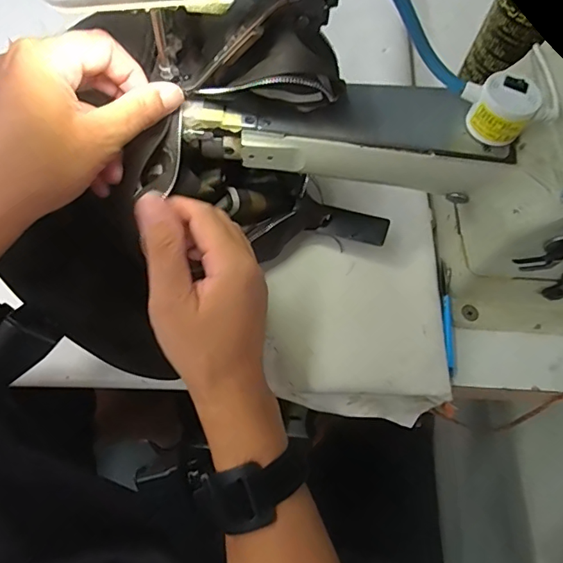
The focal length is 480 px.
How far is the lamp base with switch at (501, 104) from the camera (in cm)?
31.1
